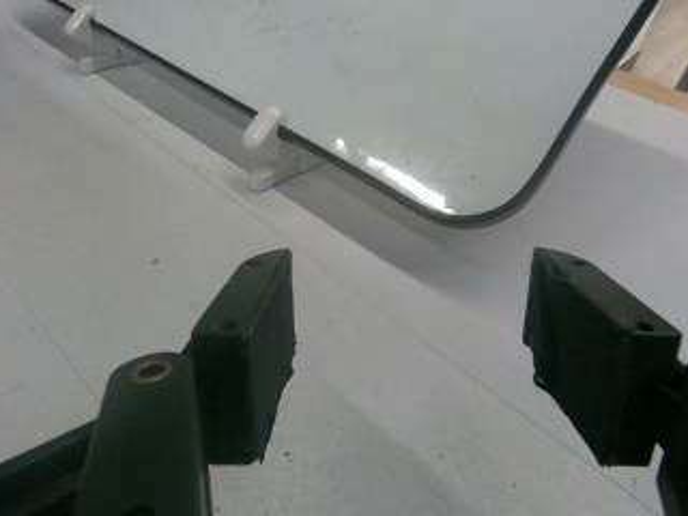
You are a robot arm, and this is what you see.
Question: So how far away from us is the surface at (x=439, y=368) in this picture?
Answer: 0.166 m

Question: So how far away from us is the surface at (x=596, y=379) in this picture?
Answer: 0.074 m

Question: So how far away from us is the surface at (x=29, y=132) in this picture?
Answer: 0.257 m

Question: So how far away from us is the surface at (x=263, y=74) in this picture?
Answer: 0.227 m

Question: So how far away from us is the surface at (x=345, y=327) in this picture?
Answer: 0.177 m

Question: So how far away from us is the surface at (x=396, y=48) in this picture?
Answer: 0.201 m

